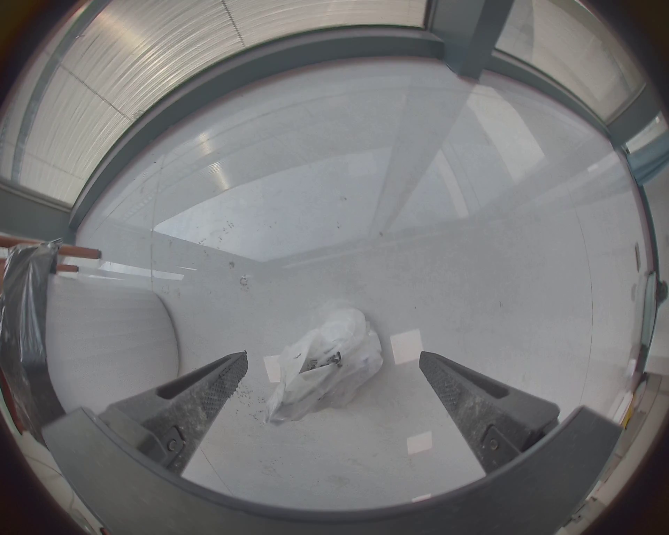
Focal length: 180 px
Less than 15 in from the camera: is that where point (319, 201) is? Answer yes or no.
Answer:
yes
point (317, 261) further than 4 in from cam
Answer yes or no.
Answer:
yes
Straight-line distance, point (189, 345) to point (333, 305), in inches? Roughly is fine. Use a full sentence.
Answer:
Measured in 3D, the distance from point (189, 345) to point (333, 305) is 9 in.
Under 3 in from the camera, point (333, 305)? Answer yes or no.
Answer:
no
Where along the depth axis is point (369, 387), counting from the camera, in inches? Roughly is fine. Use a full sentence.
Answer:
Point (369, 387) has a depth from the camera of 7 in.
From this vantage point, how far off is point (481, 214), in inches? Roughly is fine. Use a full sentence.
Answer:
The z-distance from the camera to point (481, 214) is 7 in.
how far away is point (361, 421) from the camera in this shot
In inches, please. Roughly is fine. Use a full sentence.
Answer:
In camera coordinates, point (361, 421) has a depth of 7 in.
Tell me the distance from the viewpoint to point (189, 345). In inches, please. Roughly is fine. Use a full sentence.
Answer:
The distance between the lens and point (189, 345) is 8 in.
